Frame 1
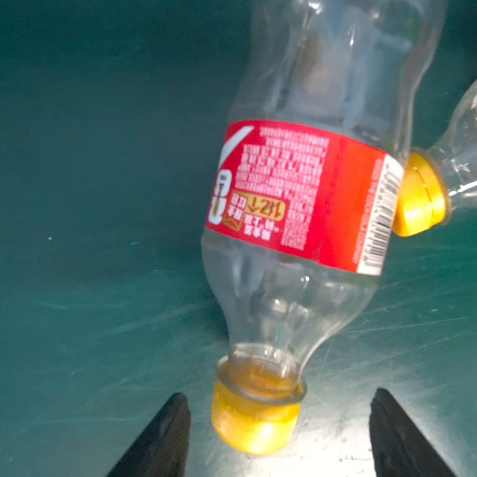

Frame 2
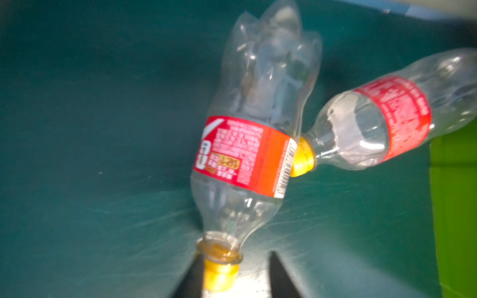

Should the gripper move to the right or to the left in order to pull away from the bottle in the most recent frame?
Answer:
left
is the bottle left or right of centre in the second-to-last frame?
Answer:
right
